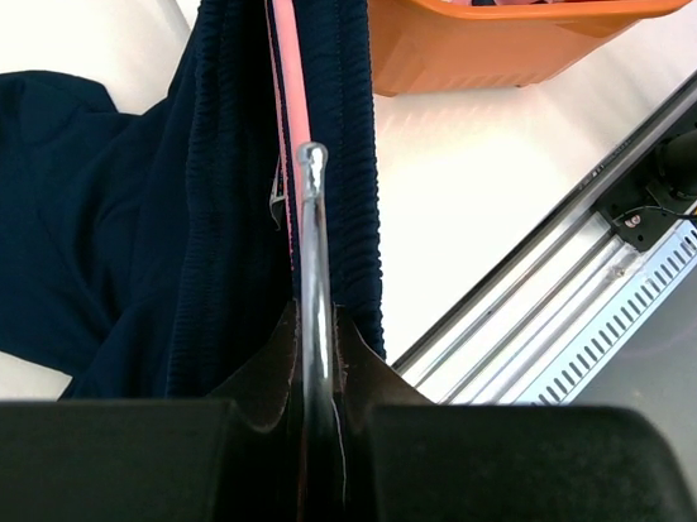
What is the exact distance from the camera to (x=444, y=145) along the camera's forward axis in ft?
1.544

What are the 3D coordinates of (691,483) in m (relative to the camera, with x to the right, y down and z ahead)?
(0.327, 0.212, 0.485)

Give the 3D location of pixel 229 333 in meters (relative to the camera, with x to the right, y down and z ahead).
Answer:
(-0.048, 0.029, 0.196)

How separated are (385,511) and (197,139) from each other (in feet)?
0.616

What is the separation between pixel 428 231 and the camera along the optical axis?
0.458 m

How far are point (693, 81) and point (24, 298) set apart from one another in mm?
686

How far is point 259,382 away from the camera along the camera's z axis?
84 mm

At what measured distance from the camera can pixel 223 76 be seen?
19.5cm

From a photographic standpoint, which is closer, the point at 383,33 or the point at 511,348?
the point at 383,33

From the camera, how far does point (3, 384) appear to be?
1.223 ft

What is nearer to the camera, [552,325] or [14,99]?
[14,99]

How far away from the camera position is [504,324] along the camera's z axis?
46.2 centimetres

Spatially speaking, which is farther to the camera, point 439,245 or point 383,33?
point 439,245

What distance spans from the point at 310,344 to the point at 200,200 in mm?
117

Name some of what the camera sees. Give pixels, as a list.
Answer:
- pink hanger (291, 81)

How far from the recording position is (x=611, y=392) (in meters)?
0.478

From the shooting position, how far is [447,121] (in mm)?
474

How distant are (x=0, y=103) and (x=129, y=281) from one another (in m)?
0.183
